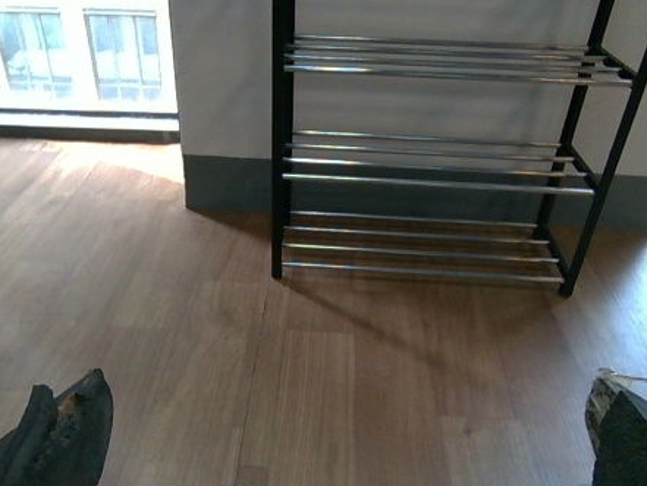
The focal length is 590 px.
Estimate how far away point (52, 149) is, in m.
1.505
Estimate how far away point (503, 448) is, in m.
0.717
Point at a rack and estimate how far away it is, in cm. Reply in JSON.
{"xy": [326, 241], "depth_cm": 112.7}
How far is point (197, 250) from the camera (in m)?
1.092
